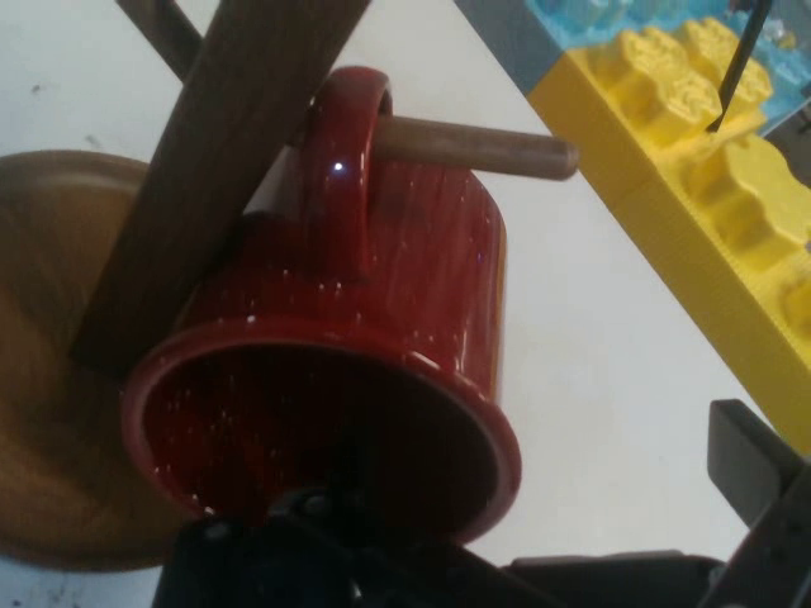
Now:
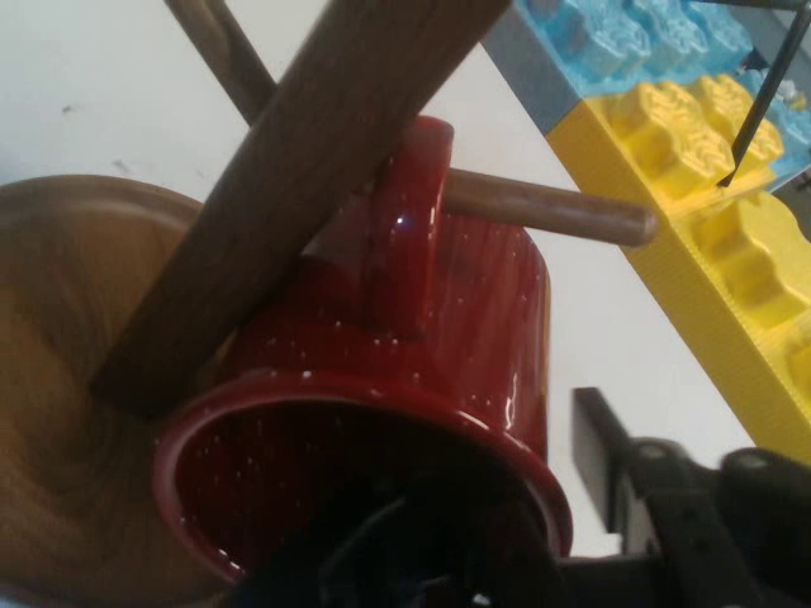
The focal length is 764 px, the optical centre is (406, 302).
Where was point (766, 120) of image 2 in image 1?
[753, 62]
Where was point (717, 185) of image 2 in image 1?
[706, 130]
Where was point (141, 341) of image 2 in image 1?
[109, 304]
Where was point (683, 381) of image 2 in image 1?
[666, 324]
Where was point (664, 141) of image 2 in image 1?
[649, 88]
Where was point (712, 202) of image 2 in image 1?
[701, 147]
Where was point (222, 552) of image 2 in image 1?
[195, 498]
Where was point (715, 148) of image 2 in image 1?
[701, 93]
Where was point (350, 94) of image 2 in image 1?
[269, 44]
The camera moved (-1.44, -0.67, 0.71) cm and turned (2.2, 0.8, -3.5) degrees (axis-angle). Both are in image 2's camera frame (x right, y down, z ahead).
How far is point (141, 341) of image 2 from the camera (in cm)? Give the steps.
In image 1: (109, 304)
Lens distortion: small
Corrected for the turn = (109, 304) rotated by (-2.2, -0.8, 3.5) degrees = (96, 315)
Disparity in x = 96 - 141 = -45 px
Pixels from centre = 96 - 406 = -310 px
Depth = (focal length * move right - pixels from centre * move ahead) / disparity = (764 * (-1.44) - (-310) * 0.71) / (-45) = (-1100.16 - (-220.1)) / (-45) = -880.06 / (-45) = 19.6 cm
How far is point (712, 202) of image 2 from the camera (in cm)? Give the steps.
In image 1: (701, 147)
Lens distortion: small
Corrected for the turn = (701, 147) rotated by (-2.2, -0.8, 3.5) degrees = (695, 196)
Disparity in x = 695 - 712 = -17 px
Pixels from centre = 695 - 406 = 289 px
Depth = (focal length * move right - pixels from centre * move ahead) / disparity = (764 * (-1.44) - 289 * 0.71) / (-17) = (-1100.16 - 205.19) / (-17) = -1305.35 / (-17) = 76.8 cm
